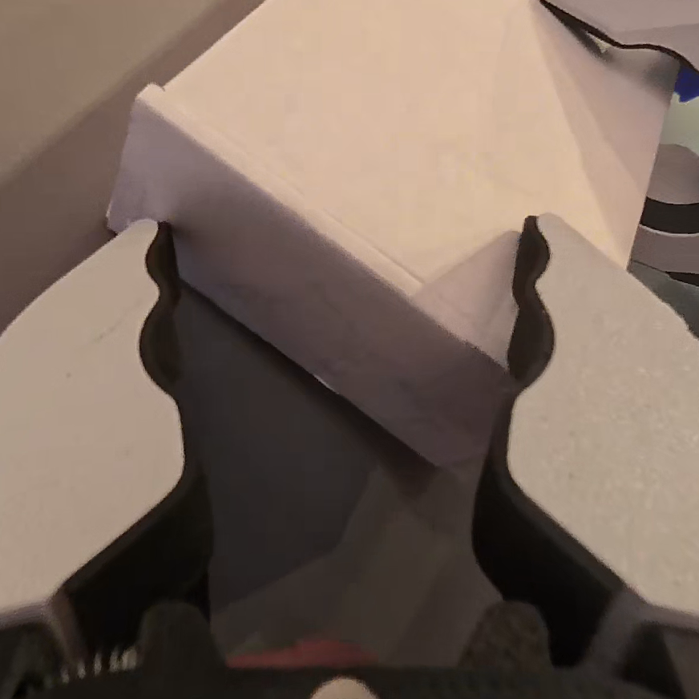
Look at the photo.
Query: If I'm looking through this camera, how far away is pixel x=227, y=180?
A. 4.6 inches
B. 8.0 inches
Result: A.
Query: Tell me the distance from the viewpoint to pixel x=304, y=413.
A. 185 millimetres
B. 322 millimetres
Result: A.
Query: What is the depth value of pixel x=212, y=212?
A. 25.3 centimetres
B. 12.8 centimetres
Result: B.
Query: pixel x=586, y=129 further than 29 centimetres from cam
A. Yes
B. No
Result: B.
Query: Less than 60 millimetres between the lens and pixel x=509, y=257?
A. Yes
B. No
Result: B.
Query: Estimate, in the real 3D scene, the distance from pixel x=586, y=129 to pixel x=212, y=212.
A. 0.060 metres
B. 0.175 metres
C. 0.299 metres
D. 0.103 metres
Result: D.
